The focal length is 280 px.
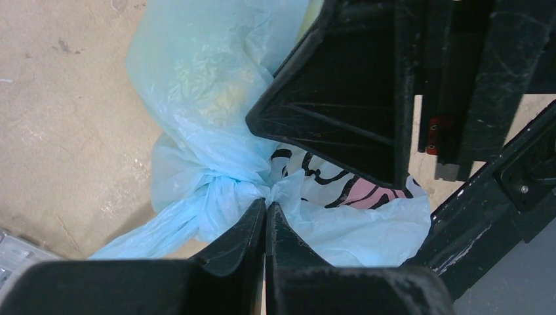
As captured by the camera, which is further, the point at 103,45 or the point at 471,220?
the point at 471,220

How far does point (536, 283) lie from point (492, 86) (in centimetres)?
46.3

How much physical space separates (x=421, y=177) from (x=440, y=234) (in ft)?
0.25

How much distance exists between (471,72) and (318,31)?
0.141ft

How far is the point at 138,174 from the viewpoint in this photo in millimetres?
260

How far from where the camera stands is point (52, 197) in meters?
0.25

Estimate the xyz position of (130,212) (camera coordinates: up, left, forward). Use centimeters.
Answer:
(-4.9, 14.3, 26.4)

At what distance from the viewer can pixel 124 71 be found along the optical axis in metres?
0.24

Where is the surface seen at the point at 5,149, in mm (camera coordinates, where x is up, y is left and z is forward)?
(9, 234, 236)

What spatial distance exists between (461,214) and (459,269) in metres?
0.07

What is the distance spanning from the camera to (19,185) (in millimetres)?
243

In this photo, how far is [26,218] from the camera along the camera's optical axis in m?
0.25

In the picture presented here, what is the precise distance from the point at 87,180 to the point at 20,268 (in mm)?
91

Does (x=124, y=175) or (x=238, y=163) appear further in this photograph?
(x=124, y=175)

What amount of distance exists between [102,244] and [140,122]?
12.2 cm

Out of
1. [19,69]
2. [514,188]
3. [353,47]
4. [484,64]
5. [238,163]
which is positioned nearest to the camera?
[484,64]

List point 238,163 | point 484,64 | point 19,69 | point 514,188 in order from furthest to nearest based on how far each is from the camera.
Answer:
point 514,188 → point 19,69 → point 238,163 → point 484,64

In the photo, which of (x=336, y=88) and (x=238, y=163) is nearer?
(x=336, y=88)

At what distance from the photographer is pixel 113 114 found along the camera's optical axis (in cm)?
24.8

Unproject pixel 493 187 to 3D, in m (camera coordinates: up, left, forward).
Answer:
(-0.033, -0.257, 0.340)

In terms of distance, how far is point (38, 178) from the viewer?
244 mm

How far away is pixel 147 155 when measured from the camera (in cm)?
25.9

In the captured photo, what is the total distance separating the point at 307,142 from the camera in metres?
0.13
